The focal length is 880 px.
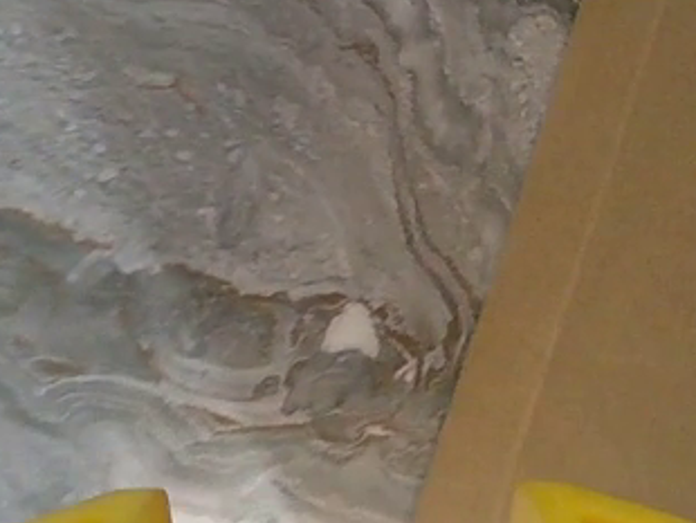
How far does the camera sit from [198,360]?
0.877 ft

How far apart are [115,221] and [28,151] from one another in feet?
0.101

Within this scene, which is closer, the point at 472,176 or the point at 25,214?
the point at 25,214

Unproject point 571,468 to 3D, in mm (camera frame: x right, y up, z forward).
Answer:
(60, -55, 242)

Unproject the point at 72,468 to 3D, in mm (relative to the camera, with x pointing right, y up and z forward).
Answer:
(-79, -59, 254)

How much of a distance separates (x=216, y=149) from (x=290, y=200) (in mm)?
29

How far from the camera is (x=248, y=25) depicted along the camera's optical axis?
256 mm

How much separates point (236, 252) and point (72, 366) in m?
0.058

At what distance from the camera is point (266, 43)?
10.22 inches

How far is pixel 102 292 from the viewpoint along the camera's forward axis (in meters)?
0.249

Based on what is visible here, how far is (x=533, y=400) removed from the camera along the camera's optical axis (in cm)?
27.1

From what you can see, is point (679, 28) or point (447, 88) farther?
point (447, 88)

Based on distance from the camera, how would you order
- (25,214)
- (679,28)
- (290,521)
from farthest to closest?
(290,521) → (679,28) → (25,214)

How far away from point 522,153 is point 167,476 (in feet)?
0.533

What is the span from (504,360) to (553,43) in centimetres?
11.4

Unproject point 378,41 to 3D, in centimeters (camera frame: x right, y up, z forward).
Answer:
(1.0, 7.0, 27.8)

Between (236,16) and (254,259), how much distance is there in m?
0.073

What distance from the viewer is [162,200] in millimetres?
253

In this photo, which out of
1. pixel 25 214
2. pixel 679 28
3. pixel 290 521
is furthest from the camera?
pixel 290 521

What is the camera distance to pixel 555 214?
0.290 metres

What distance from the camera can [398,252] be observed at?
0.296m

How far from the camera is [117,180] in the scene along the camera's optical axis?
0.245 metres

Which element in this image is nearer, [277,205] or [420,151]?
[277,205]
